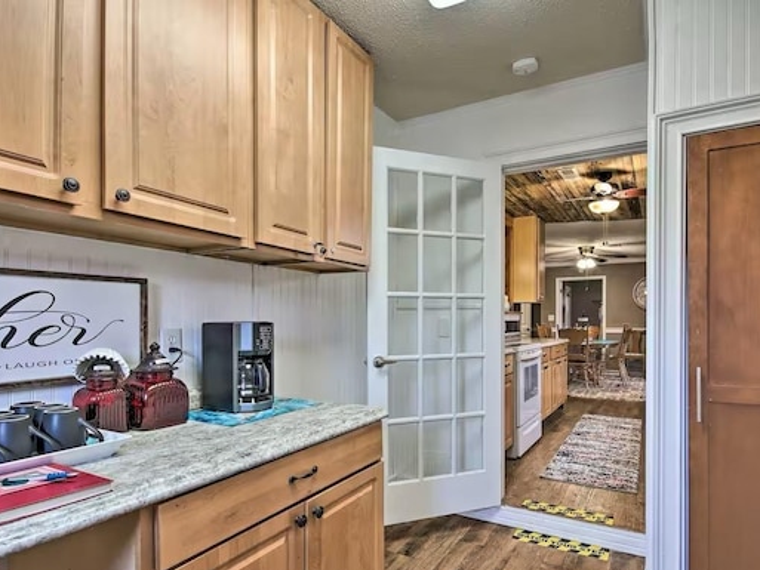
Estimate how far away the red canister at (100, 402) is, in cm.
131.2
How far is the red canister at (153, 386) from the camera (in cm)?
139.4
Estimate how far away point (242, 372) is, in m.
1.62
